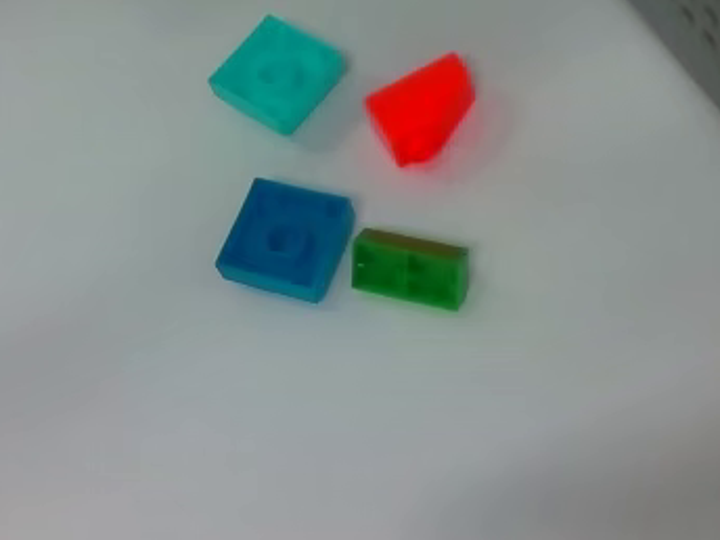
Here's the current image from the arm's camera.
**Question:** If the arm must stay on the far side of the teal block at x=279, y=76 from the red block at x=425, y=109, which side of the teal block at x=279, y=76 should it be on, left or right?
**Answer:** left

**Question:** From the camera's view, which side of the red block at x=425, y=109 should I push, right or left, to slide it away from the teal block at x=279, y=76?
**Answer:** left

**Question:** When handing tools across in bottom-to-top image order, which of the red block at x=425, y=109 or the blue block at x=283, y=239 passes over last?
**Answer:** the red block

**Question:** Knock the blue block at x=283, y=239 into the green block at x=407, y=271: which way does the green block at x=407, y=271 go on camera, right or left?
**Answer:** right

**Question:** If something were placed exactly halfway between the green block at x=407, y=271 and the blue block at x=283, y=239, would it appear to the right of the green block at x=407, y=271?
**Answer:** no

